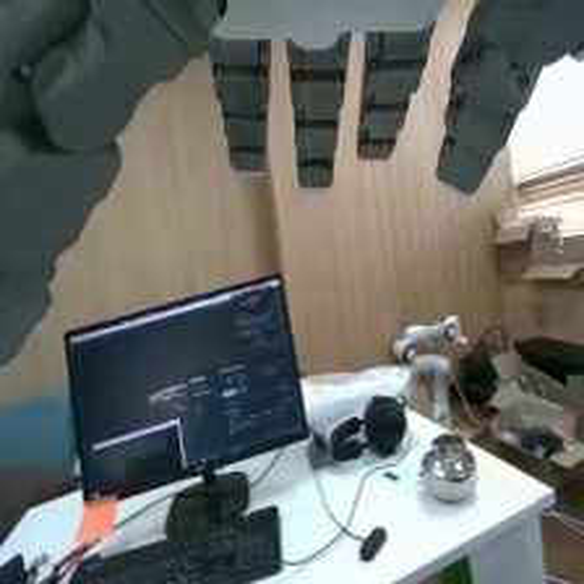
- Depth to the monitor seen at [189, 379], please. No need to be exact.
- 87 centimeters.
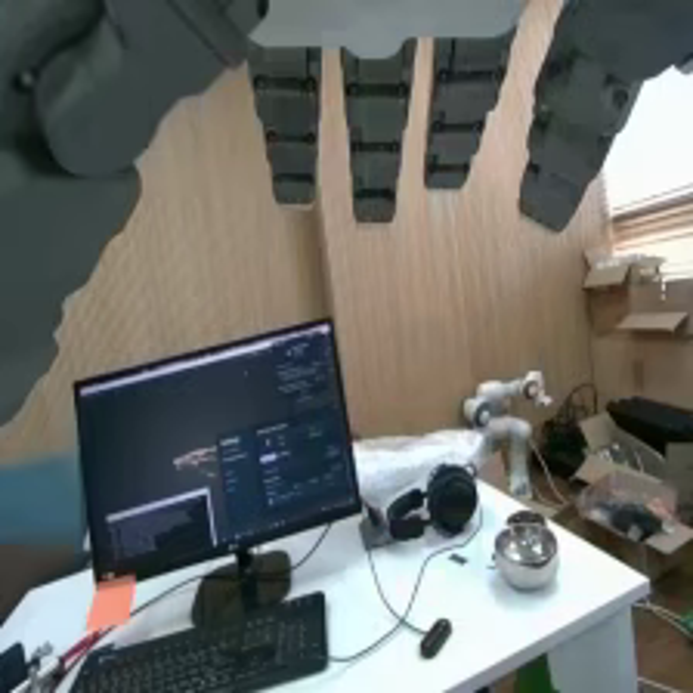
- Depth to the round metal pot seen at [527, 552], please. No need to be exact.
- 75 centimeters.
